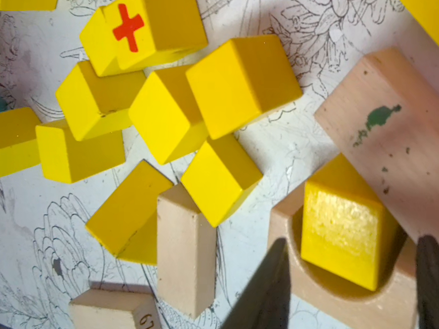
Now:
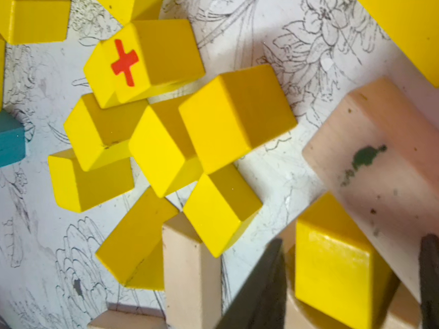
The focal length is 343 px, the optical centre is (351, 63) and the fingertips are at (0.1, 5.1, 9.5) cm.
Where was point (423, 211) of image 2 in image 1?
[434, 167]
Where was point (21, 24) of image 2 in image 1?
out of view
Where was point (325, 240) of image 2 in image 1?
[334, 199]
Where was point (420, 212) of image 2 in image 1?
[431, 169]
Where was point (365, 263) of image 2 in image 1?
[373, 221]
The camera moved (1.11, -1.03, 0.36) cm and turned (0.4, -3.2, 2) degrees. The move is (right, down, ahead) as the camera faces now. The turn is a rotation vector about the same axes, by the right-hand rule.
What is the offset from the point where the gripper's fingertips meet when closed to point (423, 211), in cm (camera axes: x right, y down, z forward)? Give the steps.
Match in image 1: (434, 167)
Lens distortion: small
Without the rotation = (434, 167) rotated by (-0.4, 3.2, -2) degrees = (458, 168)
Parallax in y = 168 - 211 = -43 px
Pixels from centre = 168 - 63 = 105 px
Depth = (focal length * move down - pixels from centre * move ahead) / parallax = (343 * (-1.03) - 105 * 0.36) / (-43) = (-353.29 - 37.8) / (-43) = -391.09 / (-43) = 9.1 cm
Right of the camera ≈ 1.9 cm
Down from the camera ≈ 3.7 cm
From the fingertips = (right, down, depth) - fingertips = (1.9, 3.7, 9.1) - (0.1, 5.1, 9.5) = (1.8, -1.4, -0.4) cm
Would closing now pinch that exact spot? maybe
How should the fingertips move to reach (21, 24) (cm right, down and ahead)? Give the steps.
Match in image 1: out of view, so can't triangulate
Depth ≈ 21.1 cm
Right of the camera ≈ -20.4 cm
Down from the camera ≈ -2.2 cm
From the fingertips = (right, down, depth) - fingertips = (-20.4, -2.2, 21.1) - (0.1, 5.1, 9.5) = (-20.5, -7.3, 11.6) cm
Would closing now pinch that exact spot? no
